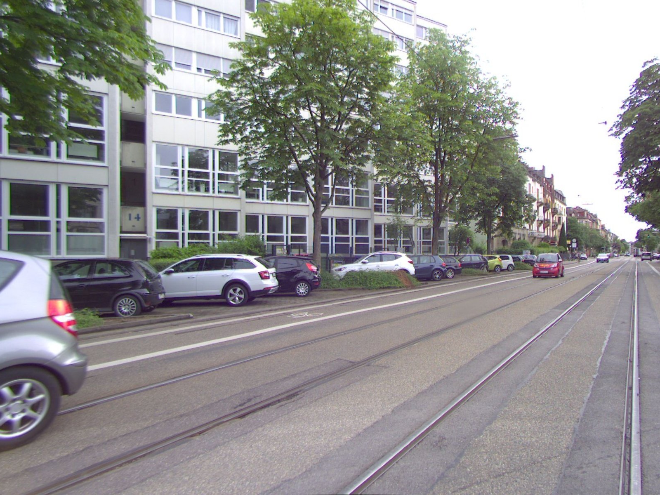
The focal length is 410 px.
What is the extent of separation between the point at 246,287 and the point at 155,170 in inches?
690

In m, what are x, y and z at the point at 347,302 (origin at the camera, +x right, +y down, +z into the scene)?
(0.53, 1.55, 11.92)

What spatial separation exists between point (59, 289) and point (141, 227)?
78.0 feet

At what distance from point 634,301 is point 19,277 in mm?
13576

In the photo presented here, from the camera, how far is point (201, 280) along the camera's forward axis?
12210mm

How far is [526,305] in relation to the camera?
10320mm

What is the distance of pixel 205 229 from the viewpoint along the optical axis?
85.6 ft

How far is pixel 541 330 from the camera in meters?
7.21

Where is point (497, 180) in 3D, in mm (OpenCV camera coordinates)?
(15441, -5973, 36562)

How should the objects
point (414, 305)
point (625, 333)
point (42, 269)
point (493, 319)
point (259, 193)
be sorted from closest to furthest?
1. point (42, 269)
2. point (625, 333)
3. point (493, 319)
4. point (414, 305)
5. point (259, 193)

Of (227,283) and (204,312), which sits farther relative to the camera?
(227,283)

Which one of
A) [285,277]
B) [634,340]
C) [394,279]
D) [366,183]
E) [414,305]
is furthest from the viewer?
[366,183]

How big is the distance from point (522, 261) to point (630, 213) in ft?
103

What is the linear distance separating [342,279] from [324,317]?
8.92m

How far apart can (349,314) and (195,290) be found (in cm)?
537

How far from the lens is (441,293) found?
1365 cm

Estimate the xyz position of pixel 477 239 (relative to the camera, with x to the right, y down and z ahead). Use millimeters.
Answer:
(20831, -1140, 55970)

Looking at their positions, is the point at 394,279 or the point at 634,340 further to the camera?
the point at 394,279

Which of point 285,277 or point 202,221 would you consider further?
point 202,221

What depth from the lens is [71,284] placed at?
155 inches

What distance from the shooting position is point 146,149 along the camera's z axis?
24.7 m

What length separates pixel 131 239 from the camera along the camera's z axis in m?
25.2

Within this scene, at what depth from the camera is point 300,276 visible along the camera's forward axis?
48.4 feet
